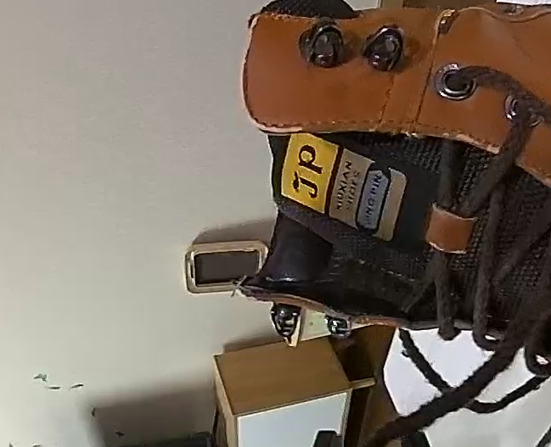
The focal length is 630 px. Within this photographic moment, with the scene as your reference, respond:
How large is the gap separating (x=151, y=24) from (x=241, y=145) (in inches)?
18.90

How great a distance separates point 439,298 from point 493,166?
44mm

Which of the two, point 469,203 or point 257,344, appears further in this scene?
point 257,344

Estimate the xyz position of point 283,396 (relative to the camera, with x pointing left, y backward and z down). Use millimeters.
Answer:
(-21, -2211, 619)

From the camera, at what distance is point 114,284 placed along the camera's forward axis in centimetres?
209.5

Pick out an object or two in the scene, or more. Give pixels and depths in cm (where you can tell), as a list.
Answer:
- small wooden cabinet [286,408]: 218.8 cm
- loose lace [447,399]

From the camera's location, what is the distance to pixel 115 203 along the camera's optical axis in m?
1.911

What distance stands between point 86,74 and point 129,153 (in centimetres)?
28.6

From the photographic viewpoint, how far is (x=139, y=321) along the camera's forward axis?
7.261ft

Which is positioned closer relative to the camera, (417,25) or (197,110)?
(417,25)

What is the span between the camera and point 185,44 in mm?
1677

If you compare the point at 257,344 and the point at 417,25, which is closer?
the point at 417,25

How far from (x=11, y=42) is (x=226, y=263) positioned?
997 millimetres

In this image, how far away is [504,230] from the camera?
0.154m

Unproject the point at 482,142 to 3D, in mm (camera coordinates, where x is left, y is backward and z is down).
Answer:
(-49, -144, -20)

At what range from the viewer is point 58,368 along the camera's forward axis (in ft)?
7.345

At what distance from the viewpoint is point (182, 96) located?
176.4cm

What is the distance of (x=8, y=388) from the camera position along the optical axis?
2.235 meters
